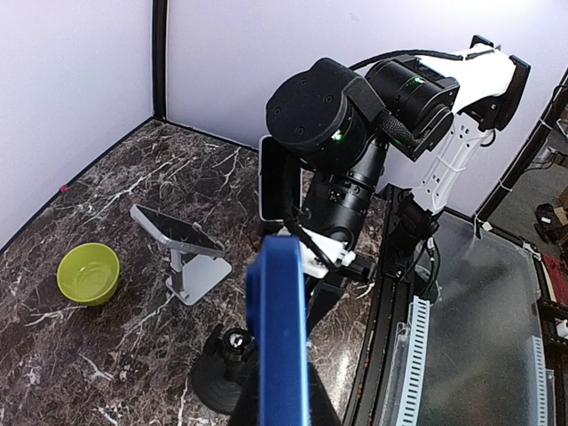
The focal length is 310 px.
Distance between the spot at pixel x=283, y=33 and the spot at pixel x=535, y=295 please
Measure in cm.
Estimated: 95.2 cm.
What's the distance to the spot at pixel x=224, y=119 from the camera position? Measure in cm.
85.0 cm.
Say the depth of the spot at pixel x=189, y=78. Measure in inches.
It's roughly 31.4 in from the lens.
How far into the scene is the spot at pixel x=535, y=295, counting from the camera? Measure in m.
Its depth is about 0.607 m.
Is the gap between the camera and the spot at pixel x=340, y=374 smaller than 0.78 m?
yes
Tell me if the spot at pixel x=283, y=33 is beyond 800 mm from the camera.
no
